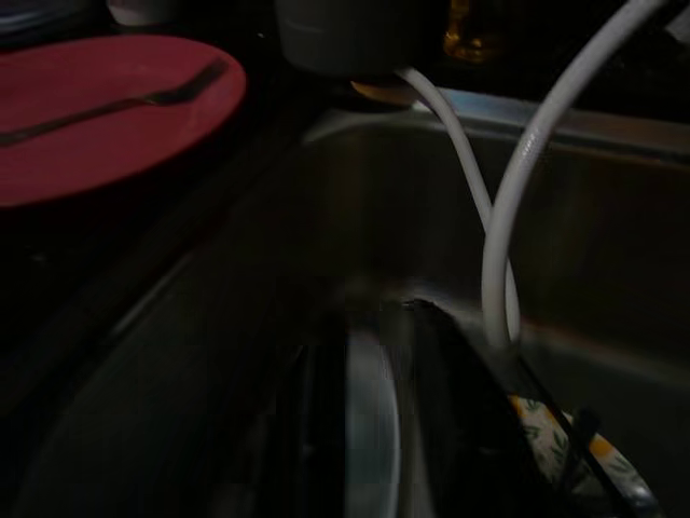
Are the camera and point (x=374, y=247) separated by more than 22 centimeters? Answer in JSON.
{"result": true}
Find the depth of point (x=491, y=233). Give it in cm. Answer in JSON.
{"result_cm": 21.3}
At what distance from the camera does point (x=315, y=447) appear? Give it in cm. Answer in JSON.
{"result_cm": 6.6}
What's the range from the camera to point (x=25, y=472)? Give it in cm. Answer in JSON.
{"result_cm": 17.5}
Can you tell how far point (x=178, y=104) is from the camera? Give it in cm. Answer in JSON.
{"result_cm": 31.2}
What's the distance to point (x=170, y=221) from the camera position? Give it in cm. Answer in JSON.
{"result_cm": 23.5}
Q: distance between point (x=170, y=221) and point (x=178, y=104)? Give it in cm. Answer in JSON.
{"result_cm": 12.0}
